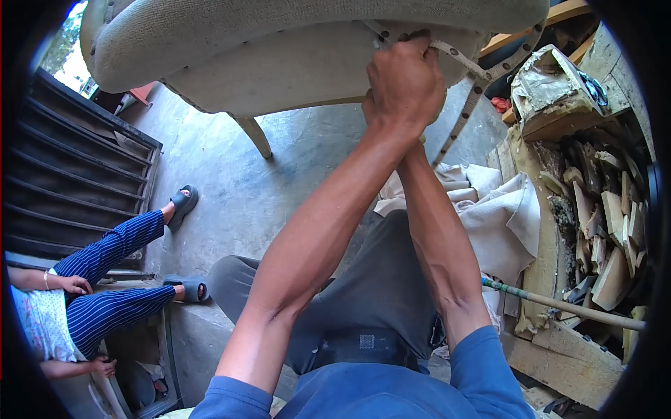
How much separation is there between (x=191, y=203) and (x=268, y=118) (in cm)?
53.1

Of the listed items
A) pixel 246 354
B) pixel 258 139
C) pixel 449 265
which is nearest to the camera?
pixel 246 354

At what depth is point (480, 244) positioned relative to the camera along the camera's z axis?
1.839 feet

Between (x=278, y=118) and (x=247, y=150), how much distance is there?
203mm

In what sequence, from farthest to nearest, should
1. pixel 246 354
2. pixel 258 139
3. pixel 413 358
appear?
pixel 258 139 → pixel 413 358 → pixel 246 354

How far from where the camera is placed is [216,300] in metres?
0.35

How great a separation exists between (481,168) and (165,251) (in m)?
1.45

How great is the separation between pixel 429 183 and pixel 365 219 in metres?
0.50

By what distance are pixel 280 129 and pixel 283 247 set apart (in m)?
0.81

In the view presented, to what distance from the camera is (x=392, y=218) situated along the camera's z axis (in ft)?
1.41

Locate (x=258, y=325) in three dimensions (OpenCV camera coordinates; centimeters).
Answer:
(-7.6, 11.2, 18.6)

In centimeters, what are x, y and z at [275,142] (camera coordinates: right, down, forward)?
(-24.9, -31.0, 86.5)

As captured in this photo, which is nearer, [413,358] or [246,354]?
[246,354]

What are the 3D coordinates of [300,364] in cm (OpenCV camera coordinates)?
(-7.4, 34.0, 39.6)

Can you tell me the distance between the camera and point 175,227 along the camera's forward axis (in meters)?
0.81

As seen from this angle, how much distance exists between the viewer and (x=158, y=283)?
743mm

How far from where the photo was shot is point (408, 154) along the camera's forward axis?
0.843ft

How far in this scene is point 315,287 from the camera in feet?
0.72

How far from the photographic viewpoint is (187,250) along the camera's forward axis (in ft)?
2.66

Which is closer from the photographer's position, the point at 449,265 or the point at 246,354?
the point at 246,354

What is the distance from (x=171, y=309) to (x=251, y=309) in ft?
2.50

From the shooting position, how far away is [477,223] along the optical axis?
1.806 ft
